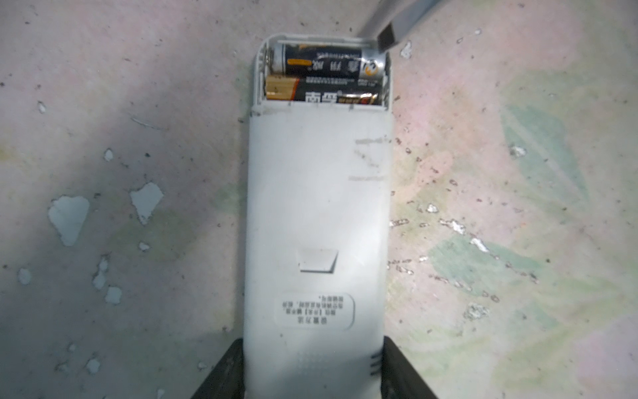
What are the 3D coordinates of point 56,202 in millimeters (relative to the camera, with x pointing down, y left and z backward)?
(-7, 113, -99)

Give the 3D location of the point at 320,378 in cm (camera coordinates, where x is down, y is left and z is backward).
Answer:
(5.5, -0.4, -8.3)

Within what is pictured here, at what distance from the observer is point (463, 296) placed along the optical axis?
98 millimetres

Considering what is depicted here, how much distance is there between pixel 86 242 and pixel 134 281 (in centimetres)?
2.7

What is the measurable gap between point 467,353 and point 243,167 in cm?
12.5

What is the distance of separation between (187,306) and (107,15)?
12.5 centimetres

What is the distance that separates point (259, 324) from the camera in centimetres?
8.1

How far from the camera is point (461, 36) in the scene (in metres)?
0.097

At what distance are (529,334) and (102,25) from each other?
226mm

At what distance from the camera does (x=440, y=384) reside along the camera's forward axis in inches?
3.85

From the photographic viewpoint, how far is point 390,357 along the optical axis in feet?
0.261

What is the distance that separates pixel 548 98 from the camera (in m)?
0.096

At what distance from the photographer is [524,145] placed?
97 mm

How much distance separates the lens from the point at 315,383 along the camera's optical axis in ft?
0.271

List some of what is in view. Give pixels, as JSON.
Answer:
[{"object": "white remote control", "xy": [316, 213]}]
